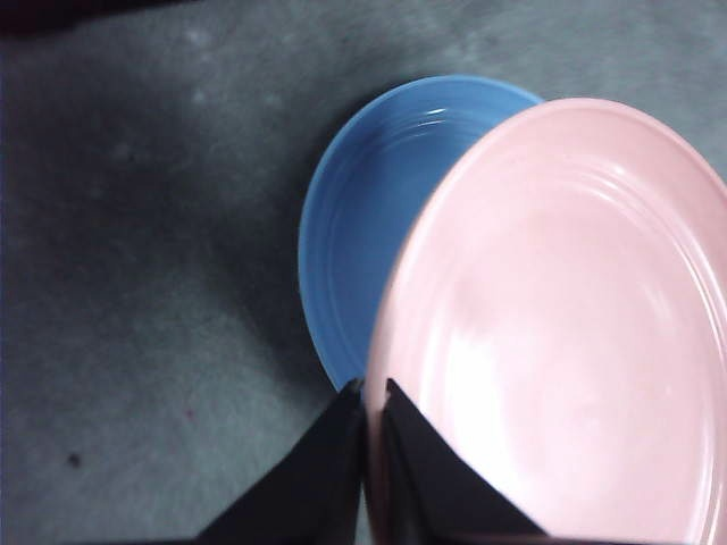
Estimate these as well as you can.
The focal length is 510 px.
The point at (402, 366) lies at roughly 121 millimeters from the camera.
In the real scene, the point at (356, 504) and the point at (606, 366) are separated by 105 millimeters, point to point.
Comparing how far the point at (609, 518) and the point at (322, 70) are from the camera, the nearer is the point at (609, 518).
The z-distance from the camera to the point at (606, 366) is 170 millimeters.
